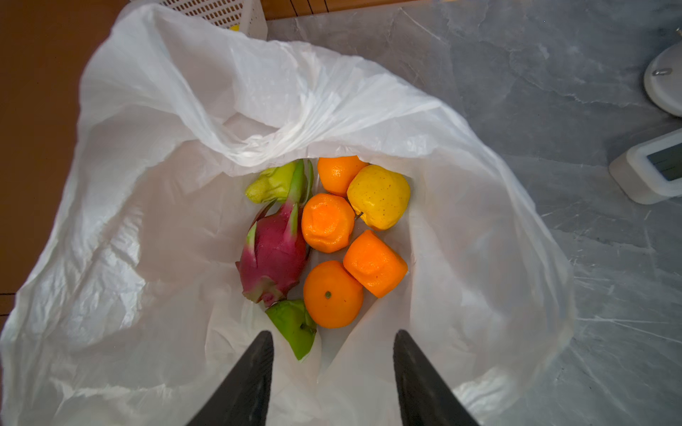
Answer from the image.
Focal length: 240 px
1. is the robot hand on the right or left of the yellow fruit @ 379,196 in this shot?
left
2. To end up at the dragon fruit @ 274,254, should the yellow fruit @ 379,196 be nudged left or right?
left
